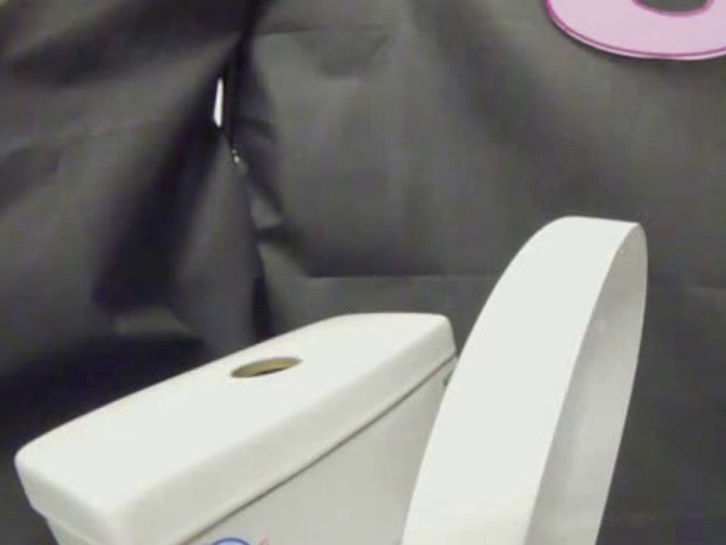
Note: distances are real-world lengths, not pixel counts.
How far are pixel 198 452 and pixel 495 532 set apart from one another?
0.422 feet

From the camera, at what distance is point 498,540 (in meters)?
0.110

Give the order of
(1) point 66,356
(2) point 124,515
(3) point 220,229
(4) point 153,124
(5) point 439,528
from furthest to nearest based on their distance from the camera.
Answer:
(3) point 220,229
(4) point 153,124
(1) point 66,356
(2) point 124,515
(5) point 439,528

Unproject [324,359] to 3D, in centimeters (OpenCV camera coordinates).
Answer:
(-2.2, 5.4, 30.3)

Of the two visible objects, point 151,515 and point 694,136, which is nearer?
point 151,515

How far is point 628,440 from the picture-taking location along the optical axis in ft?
1.648

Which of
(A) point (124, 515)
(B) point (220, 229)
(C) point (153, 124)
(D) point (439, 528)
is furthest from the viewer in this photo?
(B) point (220, 229)

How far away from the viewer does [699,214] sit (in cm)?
48.6

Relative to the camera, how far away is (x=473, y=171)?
55.8 centimetres

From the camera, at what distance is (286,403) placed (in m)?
0.237

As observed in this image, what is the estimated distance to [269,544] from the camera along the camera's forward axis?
0.682 feet

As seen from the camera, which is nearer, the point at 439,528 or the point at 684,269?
the point at 439,528

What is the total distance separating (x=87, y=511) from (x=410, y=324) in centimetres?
24.5

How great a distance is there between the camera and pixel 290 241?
58.2 cm

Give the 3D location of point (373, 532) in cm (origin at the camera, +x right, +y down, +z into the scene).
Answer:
(-0.1, 15.3, 26.1)

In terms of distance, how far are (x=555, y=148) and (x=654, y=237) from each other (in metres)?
0.146

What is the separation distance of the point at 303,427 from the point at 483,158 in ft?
1.351

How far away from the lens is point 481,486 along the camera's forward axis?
4.57 inches

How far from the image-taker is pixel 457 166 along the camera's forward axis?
562 mm

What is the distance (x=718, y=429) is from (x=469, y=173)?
0.409m

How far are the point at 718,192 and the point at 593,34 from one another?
244 mm

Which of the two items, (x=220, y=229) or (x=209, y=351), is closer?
(x=209, y=351)

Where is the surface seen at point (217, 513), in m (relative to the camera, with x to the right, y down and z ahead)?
(-0.062, 0.100, 0.192)
